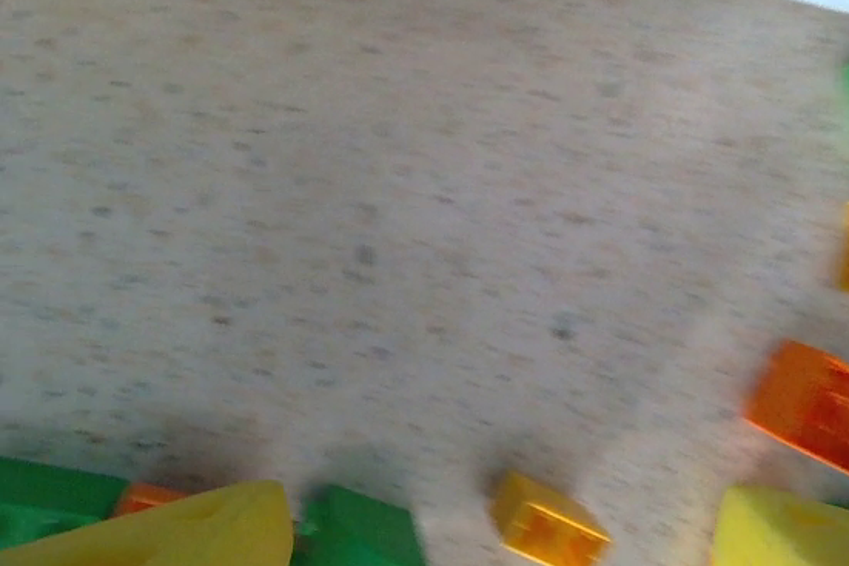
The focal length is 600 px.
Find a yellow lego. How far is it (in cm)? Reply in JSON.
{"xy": [543, 525], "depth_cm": 17.2}
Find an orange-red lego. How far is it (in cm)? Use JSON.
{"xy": [817, 403], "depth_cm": 19.3}
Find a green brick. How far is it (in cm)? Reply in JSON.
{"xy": [46, 501], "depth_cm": 14.0}
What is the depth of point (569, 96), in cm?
17.2
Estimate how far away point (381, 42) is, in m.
0.155
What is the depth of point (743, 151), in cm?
19.1
